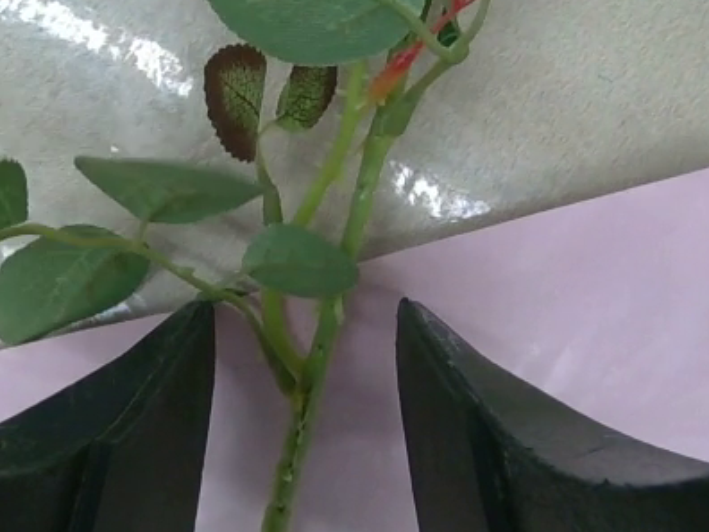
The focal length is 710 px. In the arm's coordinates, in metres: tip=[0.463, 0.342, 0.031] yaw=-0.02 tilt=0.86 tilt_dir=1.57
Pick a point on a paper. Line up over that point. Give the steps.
Paper: pixel (657, 305)
Spot straight below the gripper: (305, 313)
Gap right in the image: about 0.079 m
Gap up in the image: about 0.002 m
Image right, in the arm's axes = (cos(yaw), sin(yaw)) = (cos(-0.02), sin(-0.02)) = (1.000, -0.020)
Image up, in the arm's axes = (-sin(yaw), cos(yaw)) = (0.020, 1.000)
Move = gap right * image right + gap up * image up = 0.079 * (1.000, -0.020) + 0.002 * (0.020, 1.000) = (0.079, 0.000) m
Target = tip + move = (0.463, 0.342) + (0.079, 0.000) = (0.542, 0.342) m
Length of the move = sqrt(0.079^2 + 0.000^2) = 0.079 m
Lined up already (within 0.02 m)? 0.079 >= 0.02, so no
